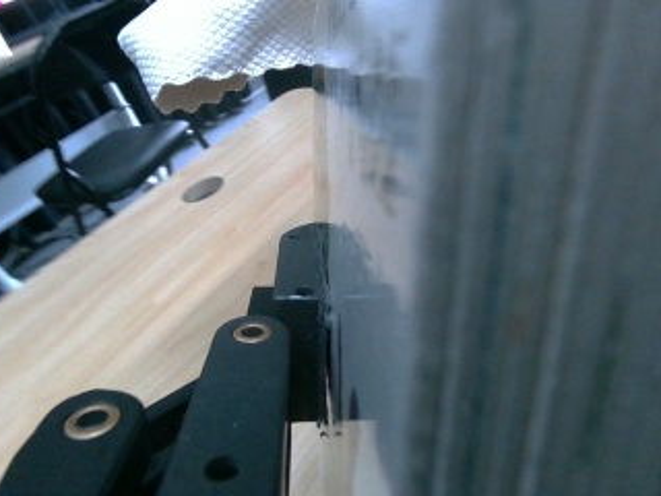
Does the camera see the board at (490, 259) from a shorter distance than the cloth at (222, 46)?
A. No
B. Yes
B.
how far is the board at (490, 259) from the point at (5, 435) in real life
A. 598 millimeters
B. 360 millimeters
B.
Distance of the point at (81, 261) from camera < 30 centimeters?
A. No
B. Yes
A.
